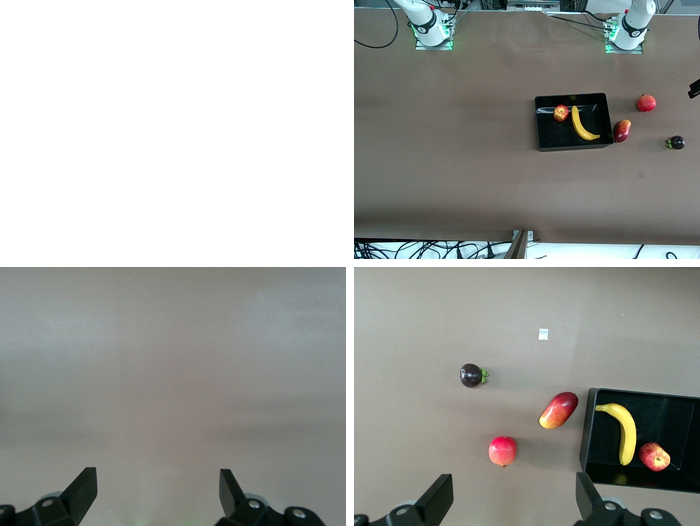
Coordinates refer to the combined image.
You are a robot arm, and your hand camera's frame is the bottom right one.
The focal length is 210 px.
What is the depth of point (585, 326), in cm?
55.7
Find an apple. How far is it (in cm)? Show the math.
Pixel: (654, 456)
Opposite edges: (645, 465), (662, 448)
Size in pixels = √((662 - 645)² + (465 - 448)²) = 24 px
Actual size ≈ 6.2 cm
Depth = focal length × actual size / size in pixels = 210 × 6.2 / 24 = 54.2 cm
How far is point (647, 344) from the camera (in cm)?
56.0
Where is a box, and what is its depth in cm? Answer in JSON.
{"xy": [678, 418], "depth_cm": 59.3}
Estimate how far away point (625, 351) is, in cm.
56.5
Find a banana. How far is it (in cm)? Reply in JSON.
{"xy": [624, 431], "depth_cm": 56.5}
